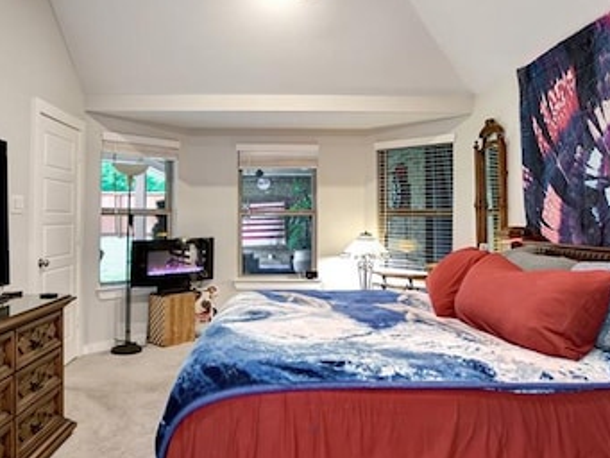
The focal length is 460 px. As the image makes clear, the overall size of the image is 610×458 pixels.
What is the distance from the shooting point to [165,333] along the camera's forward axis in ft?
14.9

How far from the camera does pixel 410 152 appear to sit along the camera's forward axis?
17.2ft

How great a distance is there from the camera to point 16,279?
3.09 meters

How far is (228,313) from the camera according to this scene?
7.81 feet

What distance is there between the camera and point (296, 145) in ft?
17.7

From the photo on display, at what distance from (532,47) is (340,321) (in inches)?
101

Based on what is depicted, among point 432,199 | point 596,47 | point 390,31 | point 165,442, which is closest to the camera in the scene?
point 165,442

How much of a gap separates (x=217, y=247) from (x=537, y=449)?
4.25 meters

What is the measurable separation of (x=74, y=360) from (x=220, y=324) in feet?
8.75

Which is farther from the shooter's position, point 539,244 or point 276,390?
point 539,244

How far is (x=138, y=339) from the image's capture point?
15.4 ft

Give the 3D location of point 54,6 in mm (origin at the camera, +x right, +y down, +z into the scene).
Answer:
(-2065, -1829, 3558)

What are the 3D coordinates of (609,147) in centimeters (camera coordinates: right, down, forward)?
(168, -46, 263)

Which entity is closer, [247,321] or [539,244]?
[247,321]

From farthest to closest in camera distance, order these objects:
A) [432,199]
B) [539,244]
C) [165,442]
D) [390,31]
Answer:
1. [432,199]
2. [390,31]
3. [539,244]
4. [165,442]

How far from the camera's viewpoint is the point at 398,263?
534 centimetres

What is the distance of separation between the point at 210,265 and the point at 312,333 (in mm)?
3331

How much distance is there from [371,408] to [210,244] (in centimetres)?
387

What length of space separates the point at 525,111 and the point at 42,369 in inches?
145

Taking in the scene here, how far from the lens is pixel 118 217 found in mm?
4697

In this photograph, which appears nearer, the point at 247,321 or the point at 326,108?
the point at 247,321

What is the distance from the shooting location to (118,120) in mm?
4565

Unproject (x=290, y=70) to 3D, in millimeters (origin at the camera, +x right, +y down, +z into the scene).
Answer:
(-156, -1513, 4288)
